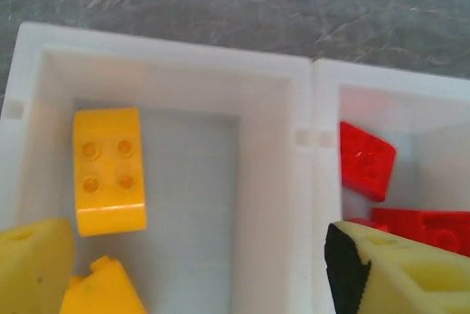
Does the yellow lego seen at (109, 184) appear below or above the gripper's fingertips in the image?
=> The yellow lego seen at (109, 184) appears above the gripper's fingertips in the image.
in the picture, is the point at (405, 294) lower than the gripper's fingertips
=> Yes.
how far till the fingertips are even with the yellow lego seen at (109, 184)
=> That'd be 6.3 centimetres.
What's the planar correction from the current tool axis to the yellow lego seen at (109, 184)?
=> Go 4.0 centimetres left and 3.0 centimetres down.
